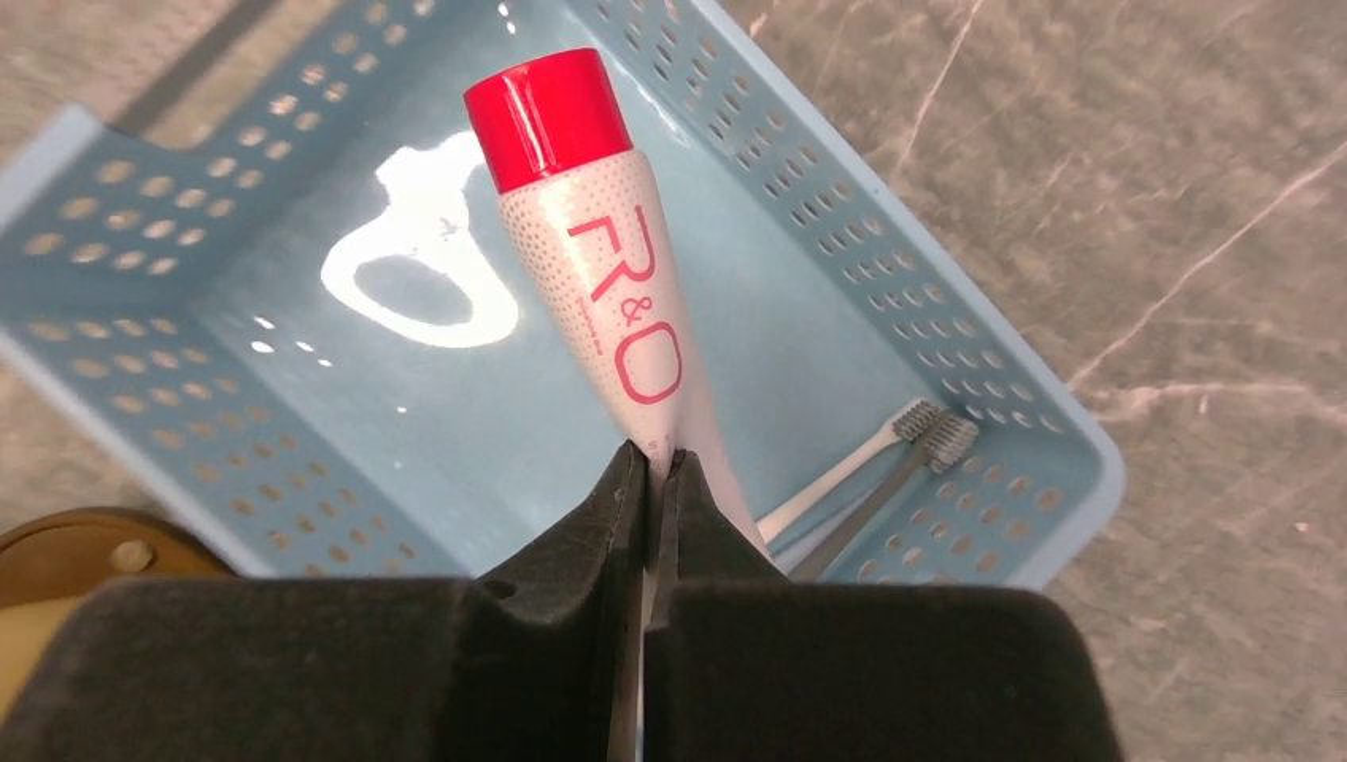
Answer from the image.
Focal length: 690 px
If you measured from the camera, would the red cap or the pale stick-like toothbrush at (914, 419) be closer? -> red cap
The red cap — how wide is it in reality (mm)? Just the number. -> 26
